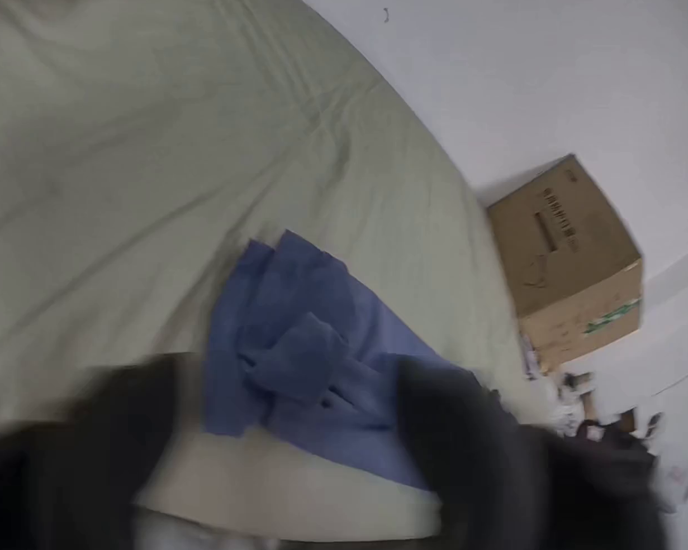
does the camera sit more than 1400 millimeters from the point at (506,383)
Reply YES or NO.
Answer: NO
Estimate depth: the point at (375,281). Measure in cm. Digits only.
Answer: 36.8
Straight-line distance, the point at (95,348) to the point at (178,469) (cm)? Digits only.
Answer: 8.1
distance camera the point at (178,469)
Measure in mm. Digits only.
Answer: 140
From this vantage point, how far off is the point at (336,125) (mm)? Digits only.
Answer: 463
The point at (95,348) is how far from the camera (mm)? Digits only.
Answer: 127
